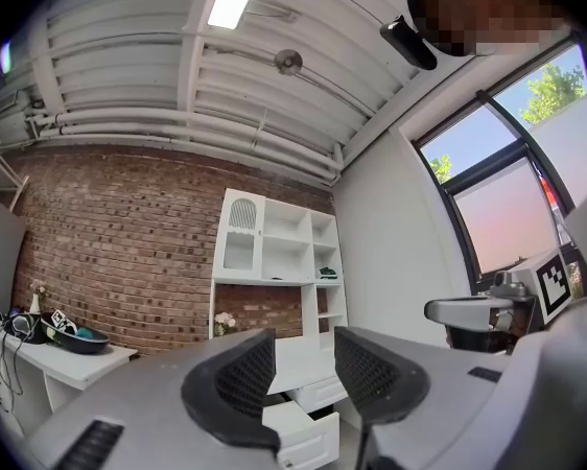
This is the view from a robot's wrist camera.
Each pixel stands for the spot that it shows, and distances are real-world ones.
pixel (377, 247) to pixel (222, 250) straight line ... 136.5 cm
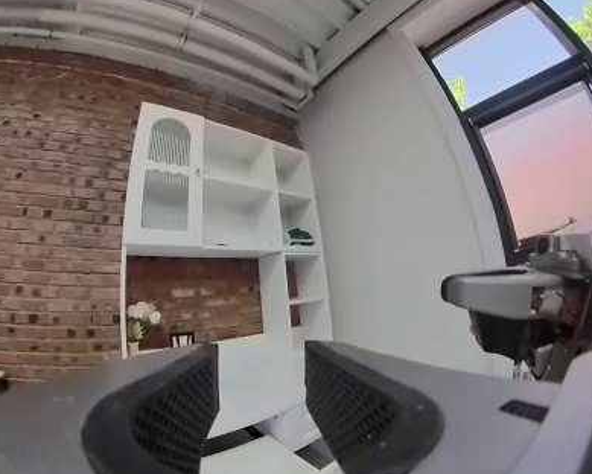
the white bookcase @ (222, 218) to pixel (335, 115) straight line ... 130.5 cm
